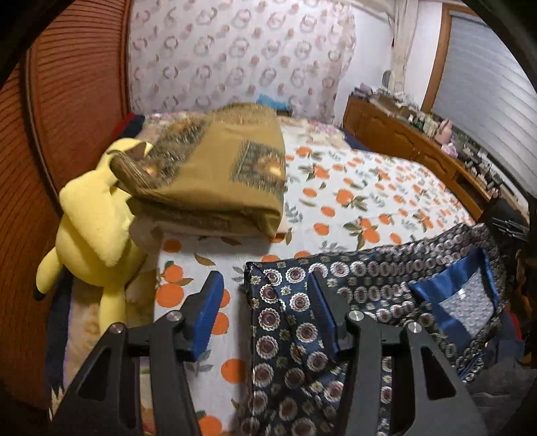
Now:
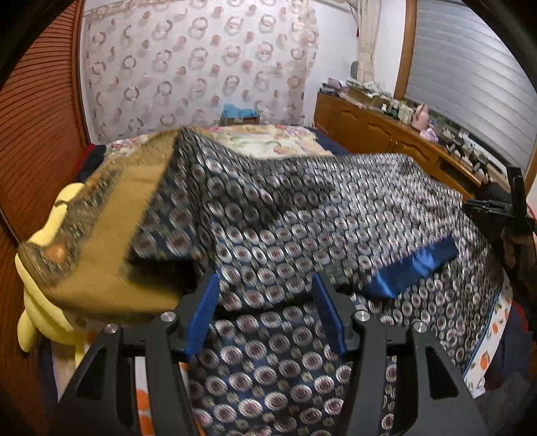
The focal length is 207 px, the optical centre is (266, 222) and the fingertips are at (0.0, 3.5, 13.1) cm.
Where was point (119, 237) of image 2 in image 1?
[221, 161]
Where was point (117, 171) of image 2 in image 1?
[206, 122]
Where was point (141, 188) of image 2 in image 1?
[232, 135]
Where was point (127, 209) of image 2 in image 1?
[223, 146]
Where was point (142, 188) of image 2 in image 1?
[233, 135]
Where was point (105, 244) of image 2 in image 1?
[207, 165]
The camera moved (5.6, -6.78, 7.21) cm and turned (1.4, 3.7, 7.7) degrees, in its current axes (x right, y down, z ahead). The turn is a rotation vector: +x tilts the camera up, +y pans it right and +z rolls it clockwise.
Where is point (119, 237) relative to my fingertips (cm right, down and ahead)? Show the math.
In image 1: (221, 161)
Lens distortion: too large to triangulate
Depth: about 14.7 cm
Right of the camera: about -12.9 cm
Down from the camera: about 1.3 cm
From the fingertips = (right, down, depth) - fingertips = (-12.9, 1.3, 14.7) - (0.0, 3.5, 13.1) = (-12.9, -2.2, 1.6) cm
Would closing now pinch that exact spot? no
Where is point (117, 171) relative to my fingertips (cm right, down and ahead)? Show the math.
In image 1: (206, 122)
Lens distortion: too large to triangulate
Depth: about 20.4 cm
Right of the camera: about -18.7 cm
Down from the camera: about -6.4 cm
From the fingertips = (right, down, depth) - fingertips = (-18.7, -6.4, 20.4) - (0.0, 3.5, 13.1) = (-18.7, -9.9, 7.3) cm
Would closing now pinch that exact spot? no
